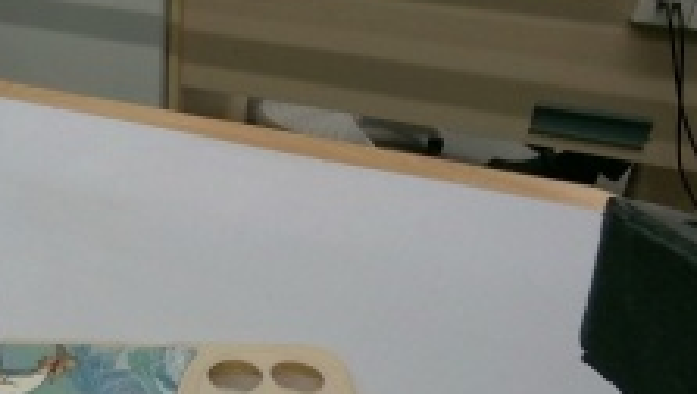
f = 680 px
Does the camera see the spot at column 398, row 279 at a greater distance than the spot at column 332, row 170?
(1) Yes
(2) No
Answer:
(2) No
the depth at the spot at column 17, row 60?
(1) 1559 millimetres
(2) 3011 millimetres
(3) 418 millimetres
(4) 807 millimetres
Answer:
(1) 1559 millimetres
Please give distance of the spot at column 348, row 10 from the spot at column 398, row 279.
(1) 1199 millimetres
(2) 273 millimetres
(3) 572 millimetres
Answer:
(1) 1199 millimetres
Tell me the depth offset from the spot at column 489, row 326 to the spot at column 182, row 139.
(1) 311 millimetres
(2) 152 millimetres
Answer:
(2) 152 millimetres
